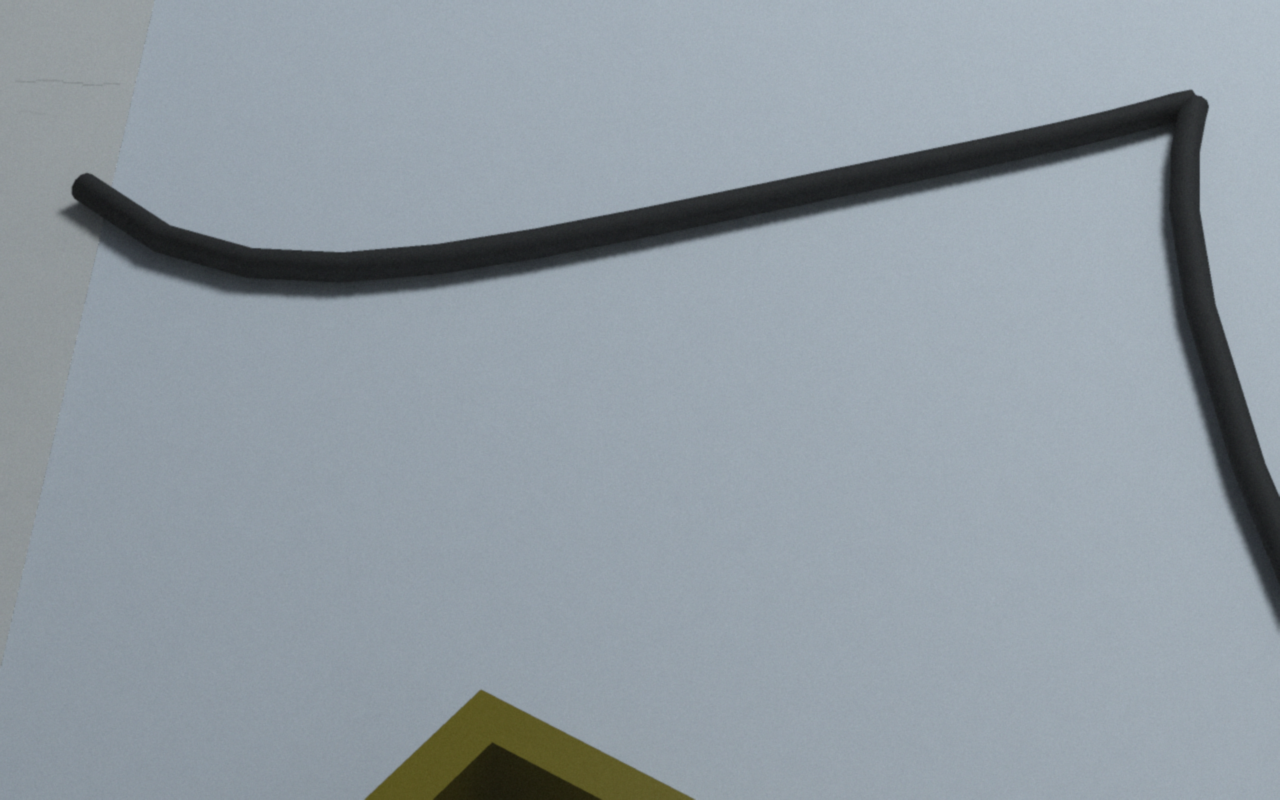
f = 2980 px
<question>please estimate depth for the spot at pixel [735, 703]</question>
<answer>Along the camera's viewing axis, the spot at pixel [735, 703] is 0.406 meters out.</answer>
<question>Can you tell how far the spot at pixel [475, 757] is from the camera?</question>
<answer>The distance from the camera to the spot at pixel [475, 757] comes out to 0.376 meters.</answer>
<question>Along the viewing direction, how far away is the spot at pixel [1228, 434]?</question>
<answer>The spot at pixel [1228, 434] lies at roughly 0.449 meters from the camera.</answer>
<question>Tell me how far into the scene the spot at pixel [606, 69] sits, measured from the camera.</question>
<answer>Measured from the camera, the spot at pixel [606, 69] is 0.531 meters away.</answer>
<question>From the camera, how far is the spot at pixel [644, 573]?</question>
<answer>The camera sees the spot at pixel [644, 573] at a depth of 0.426 meters.</answer>
